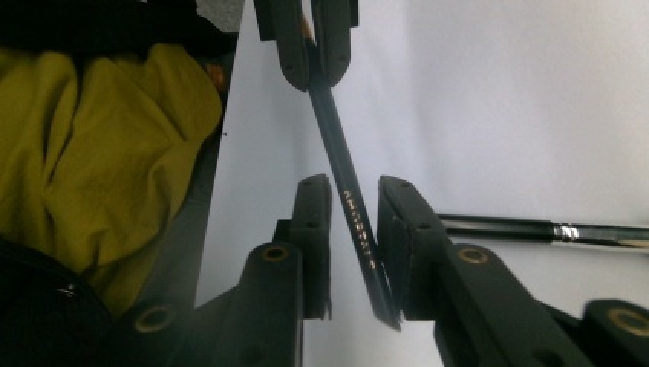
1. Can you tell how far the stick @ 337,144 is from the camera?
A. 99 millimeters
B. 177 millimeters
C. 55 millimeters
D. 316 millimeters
A
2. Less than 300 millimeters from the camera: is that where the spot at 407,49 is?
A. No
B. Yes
B
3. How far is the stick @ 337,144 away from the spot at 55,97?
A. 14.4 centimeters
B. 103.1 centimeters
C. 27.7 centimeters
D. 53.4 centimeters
C
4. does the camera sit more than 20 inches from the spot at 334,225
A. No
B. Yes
A
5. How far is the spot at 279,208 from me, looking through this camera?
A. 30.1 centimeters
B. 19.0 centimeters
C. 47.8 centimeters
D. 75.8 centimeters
B
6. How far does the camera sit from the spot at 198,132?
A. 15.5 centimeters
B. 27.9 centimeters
B
